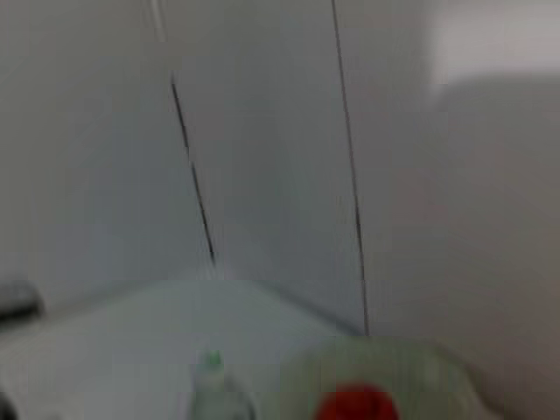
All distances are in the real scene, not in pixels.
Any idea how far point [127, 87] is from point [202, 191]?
21.7cm
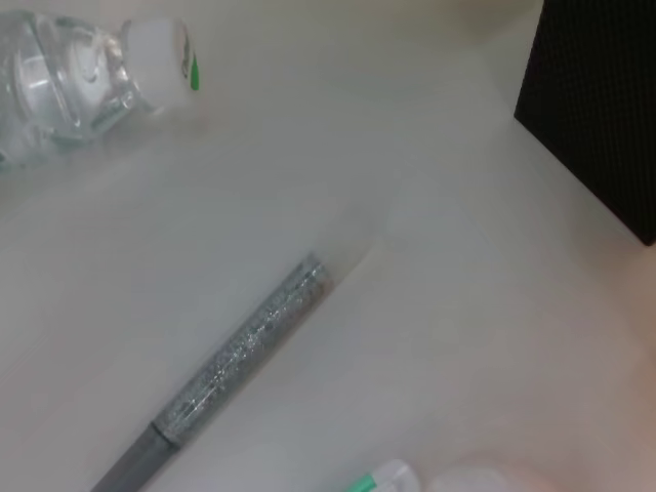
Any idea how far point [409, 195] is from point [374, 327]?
5.3cm
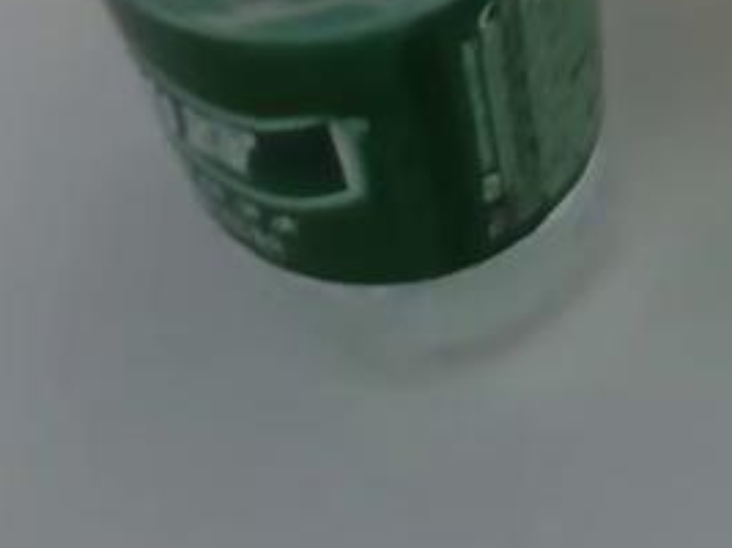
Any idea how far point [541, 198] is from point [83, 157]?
8.7cm
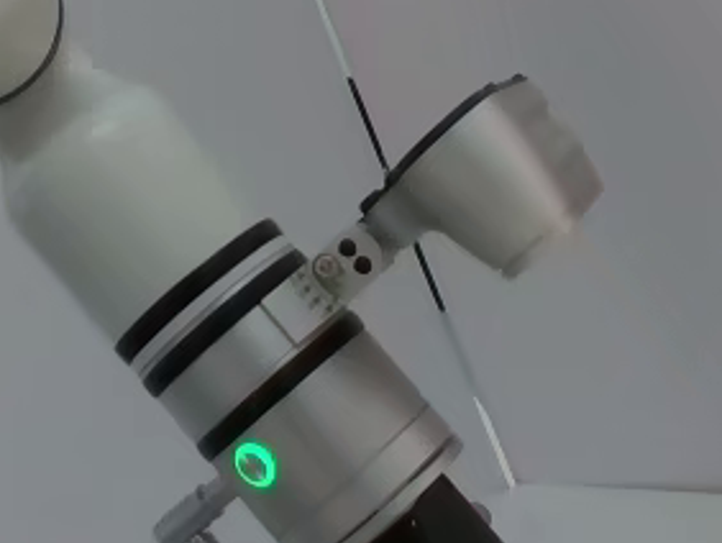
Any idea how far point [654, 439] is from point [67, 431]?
36.2cm
